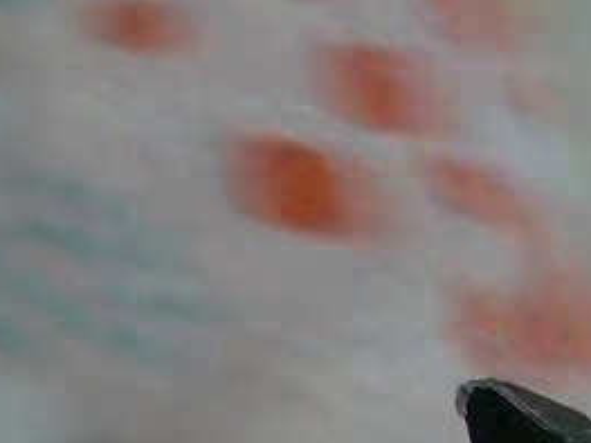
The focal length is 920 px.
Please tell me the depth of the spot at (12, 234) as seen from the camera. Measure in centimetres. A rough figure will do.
about 17 centimetres
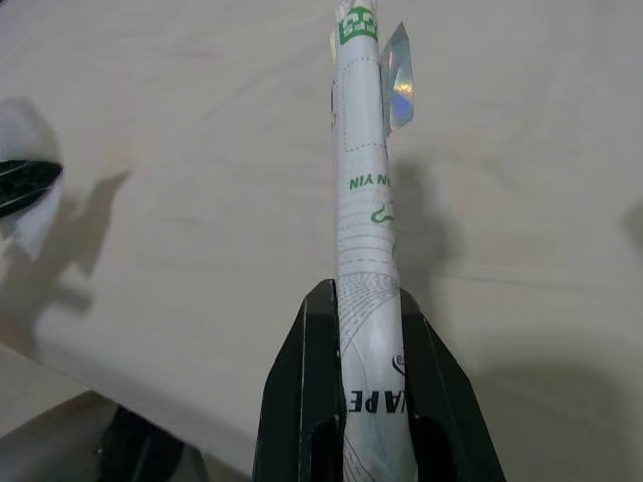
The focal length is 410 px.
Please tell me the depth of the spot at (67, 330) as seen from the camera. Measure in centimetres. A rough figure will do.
about 26 centimetres
